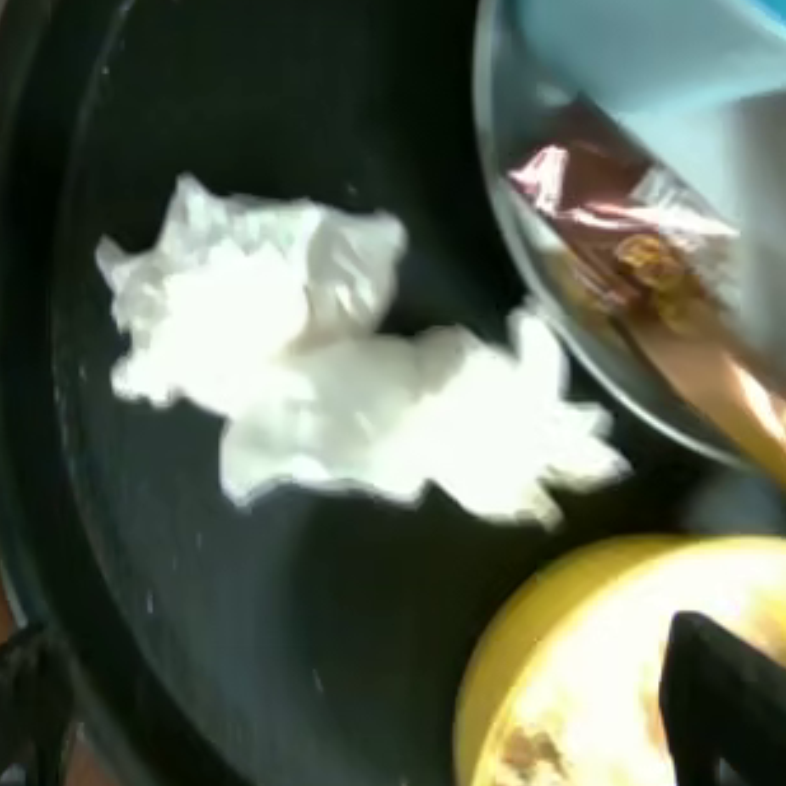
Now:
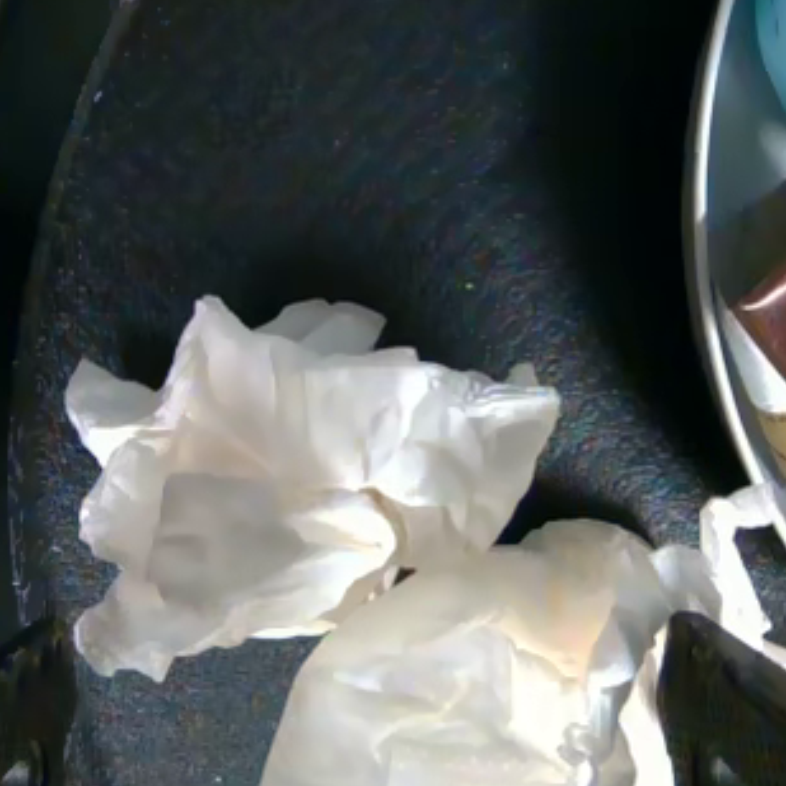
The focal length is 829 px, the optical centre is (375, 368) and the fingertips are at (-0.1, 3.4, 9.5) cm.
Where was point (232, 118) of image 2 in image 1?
[190, 84]
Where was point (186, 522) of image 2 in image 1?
[179, 302]
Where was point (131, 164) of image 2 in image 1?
[127, 115]
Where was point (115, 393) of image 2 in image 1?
[125, 252]
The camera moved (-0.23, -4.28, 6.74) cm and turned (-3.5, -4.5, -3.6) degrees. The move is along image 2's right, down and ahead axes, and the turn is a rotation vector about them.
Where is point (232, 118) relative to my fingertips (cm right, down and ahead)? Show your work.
Same point in image 1: (190, 84)
Lens distortion: small
Without the rotation = (190, 84) rotated by (3.5, 4.5, 3.6) degrees = (274, 21)
Disparity in y = 21 − 118 = -97 px
Pixels from centre = 21 − 368 = -347 px
Depth = (focal length × move down − pixels from centre × move ahead) ÷ disparity = (829 × (-4.28) − (-347) × 6.74) ÷ (-97) = (-3548.12 − (-2338.78)) ÷ (-97) = -1209.34 ÷ (-97) = 12.5 cm
Right of the camera = (x − centre x) × depth ÷ focal length = (232 − 375) × 12.5 ÷ 829 = -2.2 cm
Down from the camera = (y − centre y) × depth ÷ focal length = (118 − 368) × 12.5 ÷ 829 = -3.8 cm
From the fingertips = (right, down, depth) − fingertips = (-2.2, -3.8, 12.5) − (-0.1, 3.4, 9.5) = (-2.1, -7.2, 3.0) cm
Between the fingers? no
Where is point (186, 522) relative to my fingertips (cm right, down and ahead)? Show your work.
Same point in image 1: (179, 302)
Lens distortion: small
Without the rotation = (179, 302) rotated by (3.5, 4.5, 3.6) degrees = (252, 242)
Disparity in y = 242 − 522 = -280 px
Pixels from centre = 242 − 368 = -126 px
Depth = (focal length × move down − pixels from centre × move ahead) ÷ disparity = (829 × (-4.28) − (-126) × 6.74) ÷ (-280) = (-3548.12 − (-849.24)) ÷ (-280) = -2698.88 ÷ (-280) = 9.6 cm
Right of the camera = (x − centre x) × depth ÷ focal length = (186 − 375) × 9.6 ÷ 829 = -2.2 cm
Down from the camera = (y − centre y) × depth ÷ focal length = (522 − 368) × 9.6 ÷ 829 = 1.8 cm
From the fingertips = (right, down, depth) − fingertips = (-2.2, 1.8, 9.6) − (-0.1, 3.4, 9.5) = (-2.1, -1.6, 0.1) cm
Between the fingers? maybe
